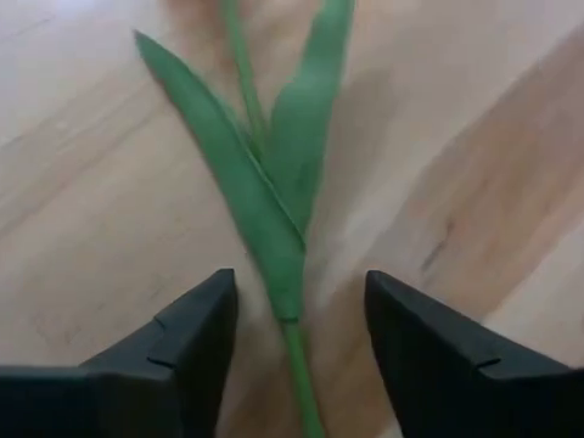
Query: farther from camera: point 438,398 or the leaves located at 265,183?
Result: The leaves located at 265,183 is the farther one.
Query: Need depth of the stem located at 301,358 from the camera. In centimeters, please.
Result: Roughly 9.4 centimeters from the viewpoint.
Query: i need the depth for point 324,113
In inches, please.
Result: Close to 4.3 inches.
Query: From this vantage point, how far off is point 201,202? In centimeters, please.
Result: The camera is 10.0 centimeters from point 201,202.
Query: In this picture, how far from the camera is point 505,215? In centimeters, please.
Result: Point 505,215 sits about 11.3 centimeters away.
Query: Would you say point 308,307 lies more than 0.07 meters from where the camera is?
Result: Yes
